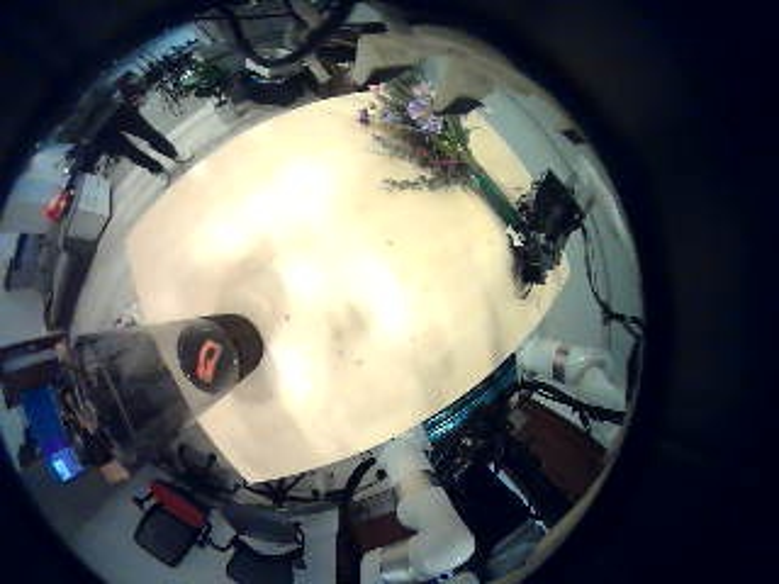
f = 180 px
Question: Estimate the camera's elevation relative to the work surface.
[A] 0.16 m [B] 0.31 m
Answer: [B] 0.31 m

